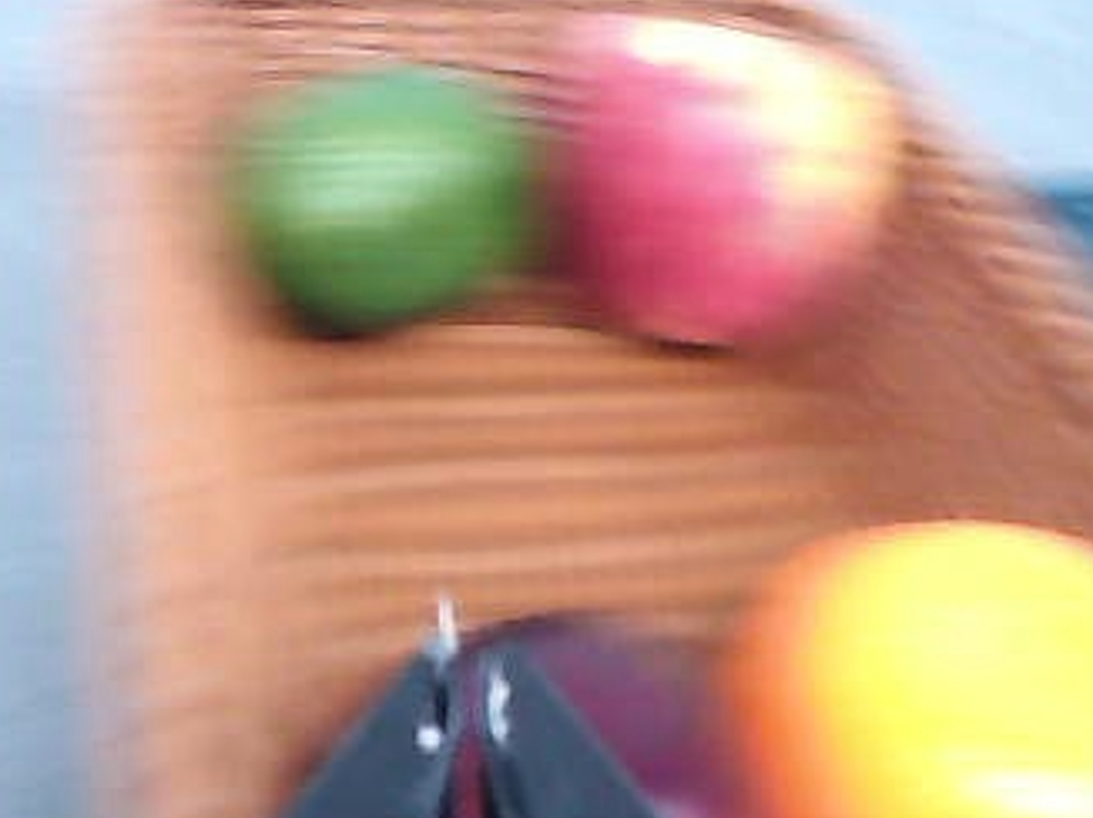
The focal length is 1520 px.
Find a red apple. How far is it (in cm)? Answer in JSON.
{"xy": [709, 169], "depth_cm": 32.5}
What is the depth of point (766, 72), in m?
0.34
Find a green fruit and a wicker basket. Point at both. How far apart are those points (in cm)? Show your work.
Green fruit: at (377, 192), depth ~ 32.3 cm
Wicker basket: at (209, 538), depth ~ 23.6 cm
Gap across the image ~ 6.5 cm
Depth gap = 32.3 - 23.6 = 8.7 cm
Distance = sqrt(gap across the image**2 + depth gap**2) = sqrt(6.5**2 + 8.7**2) = 10.9 cm
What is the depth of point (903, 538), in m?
0.26
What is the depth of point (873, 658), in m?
0.23
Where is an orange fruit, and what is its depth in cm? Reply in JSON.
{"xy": [1010, 772], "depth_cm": 21.3}
